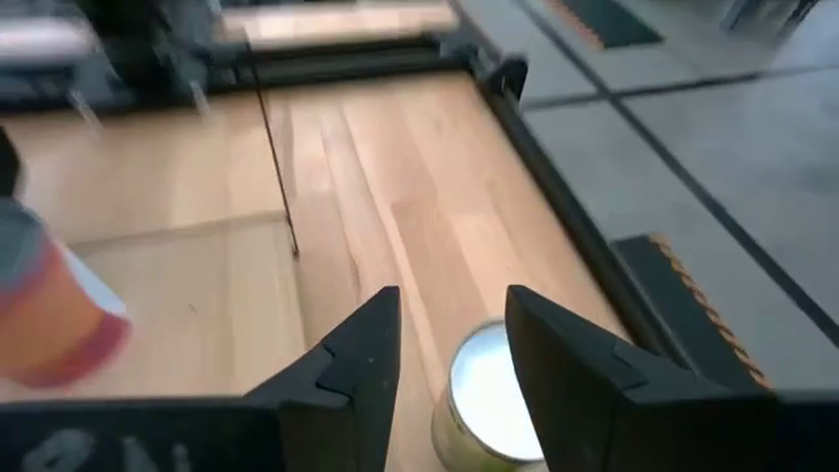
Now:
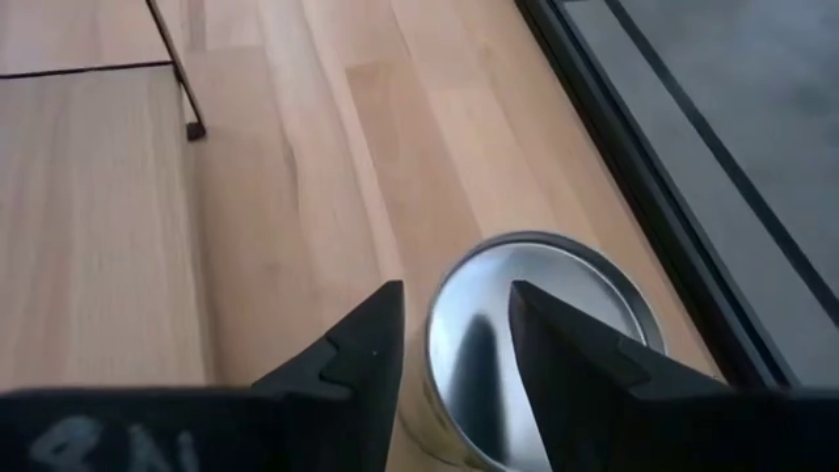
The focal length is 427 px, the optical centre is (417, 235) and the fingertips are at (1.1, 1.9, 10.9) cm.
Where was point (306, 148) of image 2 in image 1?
[365, 263]
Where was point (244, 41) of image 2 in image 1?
[320, 188]
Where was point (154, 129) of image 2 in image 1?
[276, 257]
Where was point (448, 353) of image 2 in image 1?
[468, 392]
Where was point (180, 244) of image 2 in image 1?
[296, 331]
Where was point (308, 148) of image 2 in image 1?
[367, 262]
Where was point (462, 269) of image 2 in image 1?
[474, 337]
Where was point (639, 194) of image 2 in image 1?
[610, 288]
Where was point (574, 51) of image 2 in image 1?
[554, 179]
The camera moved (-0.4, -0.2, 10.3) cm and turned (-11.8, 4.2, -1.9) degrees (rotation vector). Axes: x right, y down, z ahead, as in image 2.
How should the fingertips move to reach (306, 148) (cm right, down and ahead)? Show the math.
Match in image 1: (365, 263)
Lens distortion: small
Without the rotation = (365, 263) rotated by (11.8, -4.2, 1.9) degrees = (333, 172)
Disparity in x = 333 - 306 = 27 px
Pixels from centre = 333 - 417 = -84 px
Depth = (focal length * move right - pixels from centre * move ahead) / disparity = (427 * (-0.4) - (-84) * 10.3) / 27 = (-170.8 - (-865.2)) / 27 = 694.4 / 27 = 25.7 cm
Right of the camera = (x - centre x) * depth / focal length = (306 - 417) * 25.7 / 427 = -6.7 cm
Down from the camera = (y - centre y) * depth / focal length = (148 - 235) * 25.7 / 427 = -5.2 cm
From the fingertips = (right, down, depth) - fingertips = (-6.7, -5.2, 25.7) - (1.1, 1.9, 10.9) = (-7.8, -7.1, 14.8) cm
Is that point where the fingertips would close? no
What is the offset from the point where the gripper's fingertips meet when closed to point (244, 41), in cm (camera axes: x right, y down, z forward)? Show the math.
Match in image 1: (320, 188)
Lens distortion: small
Without the rotation = (320, 188) rotated by (11.8, -4.2, 1.9) degrees = (284, 90)
Disparity in y = 90 - 41 = 49 px
Pixels from centre = 90 - 235 = -145 px
Depth = (focal length * move down - pixels from centre * move ahead) / disparity = (427 * (-0.2) - (-145) * 10.3) / 49 = (-85.4 - (-1493.5)) / 49 = 1408.1 / 49 = 28.7 cm
Right of the camera ≈ -11.7 cm
Down from the camera ≈ -13.2 cm
From the fingertips = (right, down, depth) - fingertips = (-11.7, -13.2, 28.7) - (1.1, 1.9, 10.9) = (-12.8, -15.1, 17.8) cm
Is that point where the fingertips would close? no
